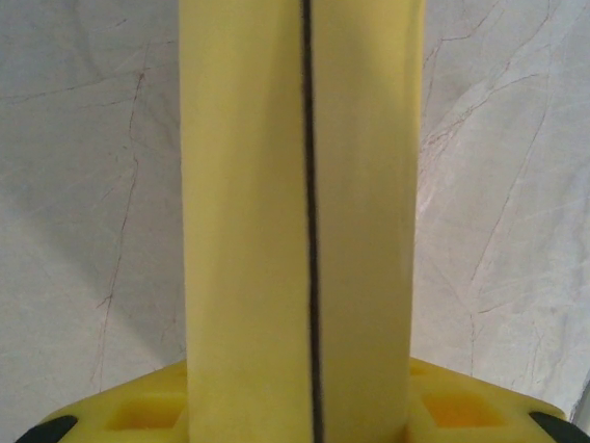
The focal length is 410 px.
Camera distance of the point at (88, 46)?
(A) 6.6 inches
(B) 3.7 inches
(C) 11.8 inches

A

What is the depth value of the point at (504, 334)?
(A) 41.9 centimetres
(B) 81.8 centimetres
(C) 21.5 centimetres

C

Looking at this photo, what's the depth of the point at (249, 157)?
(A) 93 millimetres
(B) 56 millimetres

B

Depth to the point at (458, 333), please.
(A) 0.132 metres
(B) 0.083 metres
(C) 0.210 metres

C

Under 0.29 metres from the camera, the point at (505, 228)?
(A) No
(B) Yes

B

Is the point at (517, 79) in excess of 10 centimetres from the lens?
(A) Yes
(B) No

A

